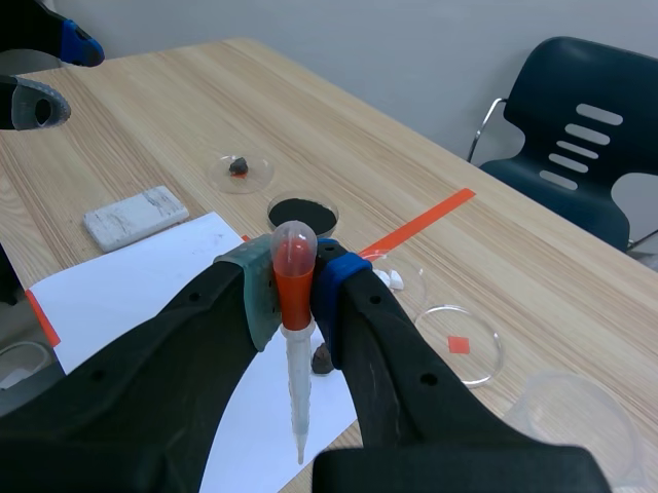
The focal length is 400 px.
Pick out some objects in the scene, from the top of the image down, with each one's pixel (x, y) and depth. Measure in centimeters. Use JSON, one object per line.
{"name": "dark blue chair", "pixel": [586, 112], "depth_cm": 101.5}
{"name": "dark rock", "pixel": [240, 166], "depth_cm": 55.5}
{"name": "clear petri dish", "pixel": [260, 173], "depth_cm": 56.8}
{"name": "clear petri dish", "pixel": [314, 209], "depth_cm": 52.2}
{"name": "white rectangular block", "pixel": [114, 226], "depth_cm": 44.5}
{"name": "white stone", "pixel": [396, 281], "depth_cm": 44.4}
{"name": "clear petri dish", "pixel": [411, 298], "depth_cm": 43.9}
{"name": "white paper sheet", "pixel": [90, 304], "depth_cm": 38.7}
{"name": "clear petri dish", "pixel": [465, 341], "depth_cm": 40.8}
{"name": "dark rock", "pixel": [321, 361], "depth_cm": 36.0}
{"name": "clear petri dish", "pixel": [553, 407], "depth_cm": 36.9}

